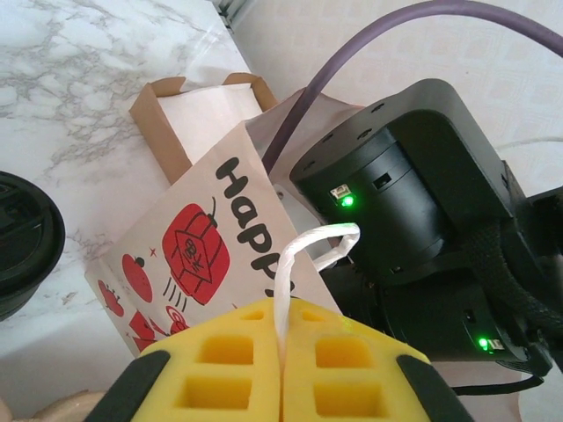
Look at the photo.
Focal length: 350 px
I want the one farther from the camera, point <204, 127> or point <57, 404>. point <204, 127>
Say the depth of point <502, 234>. That's 114 millimetres.
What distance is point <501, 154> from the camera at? Roughly 491 millimetres.
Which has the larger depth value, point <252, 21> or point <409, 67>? Looks like point <252, 21>.
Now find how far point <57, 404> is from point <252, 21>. ~688 millimetres
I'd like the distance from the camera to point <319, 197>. About 131 millimetres.
